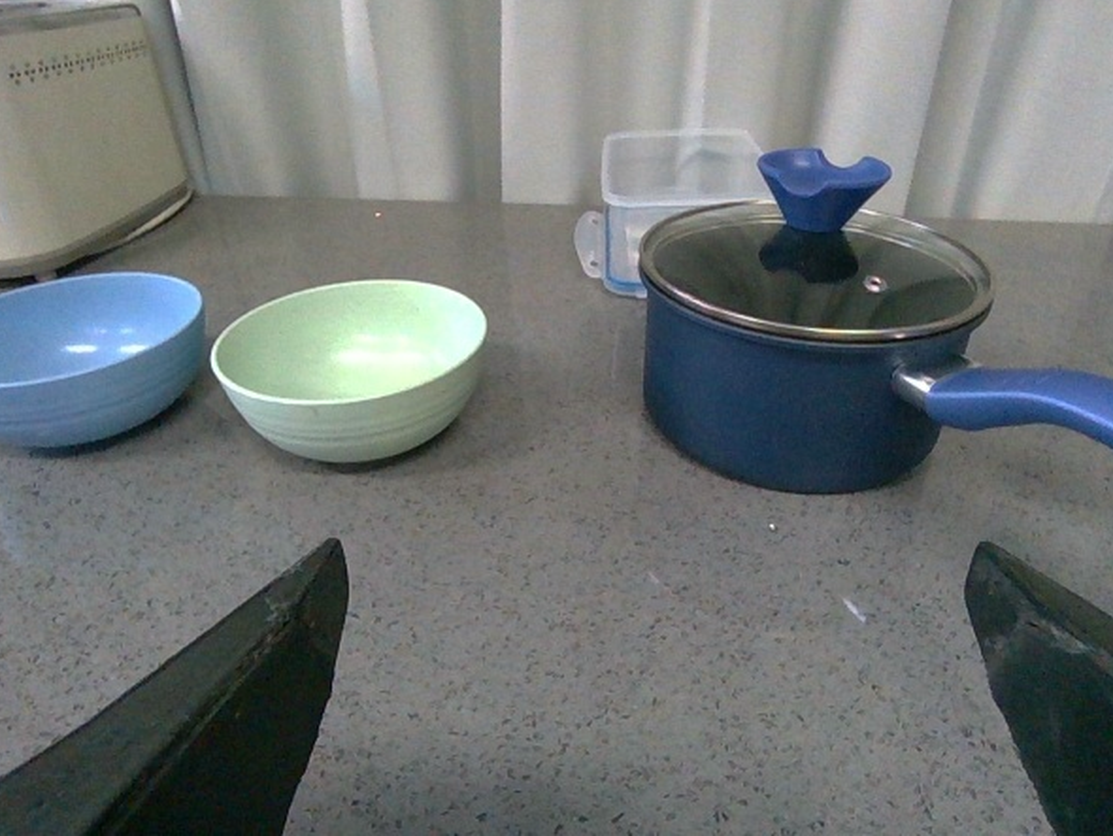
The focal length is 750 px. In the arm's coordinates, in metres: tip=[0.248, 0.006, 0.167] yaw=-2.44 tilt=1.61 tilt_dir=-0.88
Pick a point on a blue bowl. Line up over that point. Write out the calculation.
Blue bowl: pixel (59, 353)
Going straight down, the gripper lands: below the image
Gap right in the image ≈ -0.311 m
Gap up in the image ≈ 0.310 m
Image right, in the arm's axes = (cos(yaw), sin(yaw)) = (cos(-2.44), sin(-2.44)) = (-0.764, -0.645)
Image up, in the arm's axes = (-sin(yaw), cos(yaw)) = (0.645, -0.764)
Move = gap right × image right + gap up × image up = -0.311 × (-0.764, -0.645) + 0.310 × (0.645, -0.764) = (0.438, -0.036) m
Target = tip + move = (0.248, 0.006) + (0.438, -0.036) = (0.686, -0.030) m
Distance to move = √(0.438² + (-0.036)²) = 0.439 m
Lined up to begin with (within 0.02 m)? 0.439 ≥ 0.02, so no
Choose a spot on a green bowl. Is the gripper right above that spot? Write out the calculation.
Green bowl: pixel (348, 372)
Going straight down, the gripper lands: below the image
Gap right in the image ≈ -0.143 m
Gap up in the image ≈ 0.303 m
Image right, in the arm's axes = (cos(yaw), sin(yaw)) = (cos(-2.44), sin(-2.44)) = (-0.764, -0.645)
Image up, in the arm's axes = (-sin(yaw), cos(yaw)) = (0.645, -0.764)
Move = gap right × image right + gap up × image up = -0.143 × (-0.764, -0.645) + 0.303 × (0.645, -0.764) = (0.305, -0.139) m
Target = tip + move = (0.248, 0.006) + (0.305, -0.139) = (0.553, -0.133) m
Distance to move = √(0.305² + (-0.139)²) = 0.335 m
Lined up (within 0.02 m)? 0.335 ≥ 0.02, so no
